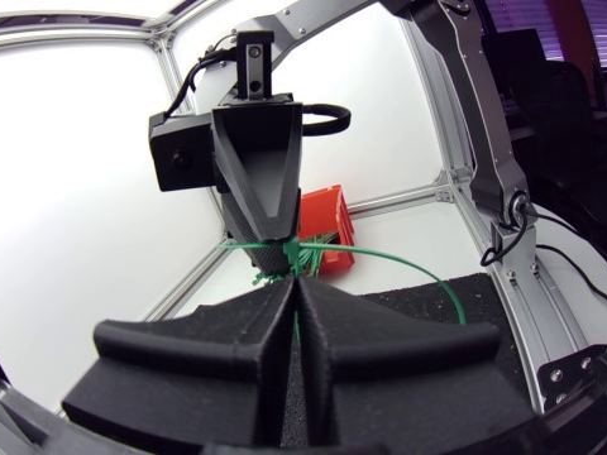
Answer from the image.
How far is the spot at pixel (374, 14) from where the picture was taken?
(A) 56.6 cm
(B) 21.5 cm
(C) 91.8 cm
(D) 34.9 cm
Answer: (A)
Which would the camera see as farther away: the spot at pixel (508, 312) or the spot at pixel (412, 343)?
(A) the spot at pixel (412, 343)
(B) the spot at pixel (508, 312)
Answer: (B)
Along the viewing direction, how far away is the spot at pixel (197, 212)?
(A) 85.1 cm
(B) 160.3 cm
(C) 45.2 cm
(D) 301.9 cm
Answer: (A)
